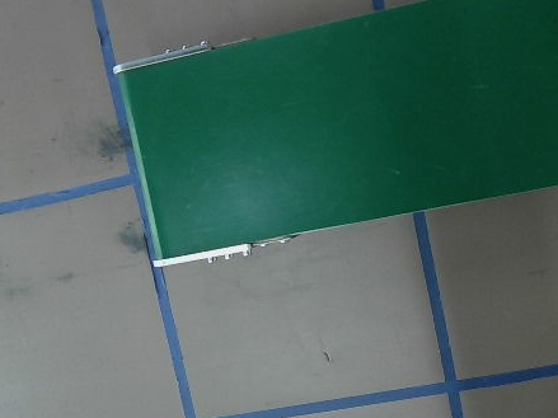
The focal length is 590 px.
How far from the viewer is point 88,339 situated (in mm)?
560

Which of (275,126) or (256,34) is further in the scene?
(256,34)

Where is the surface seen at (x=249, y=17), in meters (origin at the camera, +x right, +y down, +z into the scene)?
(-0.025, -0.166, 0.514)

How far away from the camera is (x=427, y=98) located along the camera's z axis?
0.425 metres

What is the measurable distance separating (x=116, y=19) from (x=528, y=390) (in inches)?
19.16

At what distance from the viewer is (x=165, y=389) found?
0.550 meters

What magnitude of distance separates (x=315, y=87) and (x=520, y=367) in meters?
0.295

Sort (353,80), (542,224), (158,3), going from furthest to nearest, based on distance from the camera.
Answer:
1. (158,3)
2. (542,224)
3. (353,80)

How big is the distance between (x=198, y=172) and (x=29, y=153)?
0.200 metres

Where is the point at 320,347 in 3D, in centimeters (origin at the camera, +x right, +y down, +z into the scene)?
(3.8, 12.4, 52.3)

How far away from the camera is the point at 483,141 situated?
420 mm

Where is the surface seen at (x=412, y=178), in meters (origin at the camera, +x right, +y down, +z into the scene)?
(0.098, -0.022, 0.429)

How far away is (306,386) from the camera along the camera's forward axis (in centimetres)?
52.7

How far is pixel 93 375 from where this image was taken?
0.562m

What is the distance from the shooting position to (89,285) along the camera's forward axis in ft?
1.826

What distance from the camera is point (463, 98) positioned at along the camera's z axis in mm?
421

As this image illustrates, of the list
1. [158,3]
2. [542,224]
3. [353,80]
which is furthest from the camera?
[158,3]

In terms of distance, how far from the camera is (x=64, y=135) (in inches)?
21.68

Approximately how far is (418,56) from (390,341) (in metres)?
0.243

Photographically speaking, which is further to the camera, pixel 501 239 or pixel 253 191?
pixel 501 239

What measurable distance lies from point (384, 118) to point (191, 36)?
0.200m

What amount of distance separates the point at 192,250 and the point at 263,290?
3.76 inches

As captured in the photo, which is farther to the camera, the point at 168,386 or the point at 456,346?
the point at 168,386
